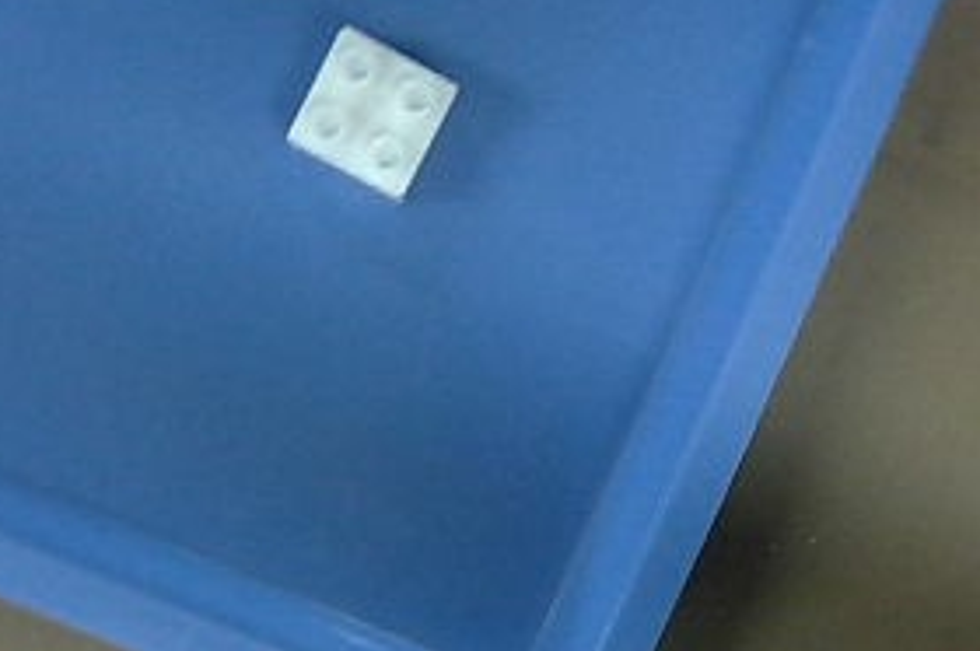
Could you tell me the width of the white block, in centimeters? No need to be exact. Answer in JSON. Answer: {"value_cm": 3}
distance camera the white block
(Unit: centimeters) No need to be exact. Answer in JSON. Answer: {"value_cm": 42}
